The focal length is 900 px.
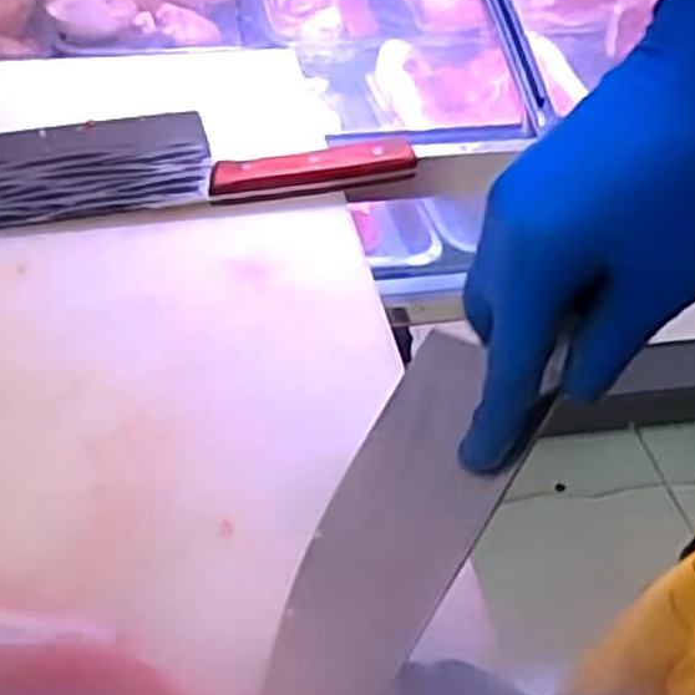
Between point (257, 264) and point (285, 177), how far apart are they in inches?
2.79

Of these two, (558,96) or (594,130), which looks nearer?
(594,130)

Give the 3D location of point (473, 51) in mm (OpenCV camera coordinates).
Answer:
(159, -382, 1214)

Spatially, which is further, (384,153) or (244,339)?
(384,153)

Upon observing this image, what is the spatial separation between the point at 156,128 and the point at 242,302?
0.17 metres

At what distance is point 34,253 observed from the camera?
511 millimetres

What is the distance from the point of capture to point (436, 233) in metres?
0.94

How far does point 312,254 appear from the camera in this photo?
1.782 ft

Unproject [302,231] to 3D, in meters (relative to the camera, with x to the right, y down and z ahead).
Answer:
(-0.029, -0.072, 0.561)

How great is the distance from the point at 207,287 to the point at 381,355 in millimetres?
108

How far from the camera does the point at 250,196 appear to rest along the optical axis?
566 millimetres

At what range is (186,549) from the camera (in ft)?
1.31

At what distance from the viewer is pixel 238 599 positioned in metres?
0.39

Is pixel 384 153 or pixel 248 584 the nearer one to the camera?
pixel 248 584

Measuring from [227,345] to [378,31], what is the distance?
0.87m

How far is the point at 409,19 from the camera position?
49.19 inches

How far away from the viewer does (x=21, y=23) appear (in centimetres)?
113.2

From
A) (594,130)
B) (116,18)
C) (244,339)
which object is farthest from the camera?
(116,18)

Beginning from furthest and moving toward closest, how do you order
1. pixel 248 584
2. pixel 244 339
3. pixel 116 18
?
pixel 116 18 → pixel 244 339 → pixel 248 584

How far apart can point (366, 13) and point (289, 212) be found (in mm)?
782

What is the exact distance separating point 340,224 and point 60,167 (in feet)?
0.60

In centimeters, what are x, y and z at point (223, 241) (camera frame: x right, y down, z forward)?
(-7.5, -6.4, 54.1)

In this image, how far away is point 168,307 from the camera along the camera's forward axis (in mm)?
495
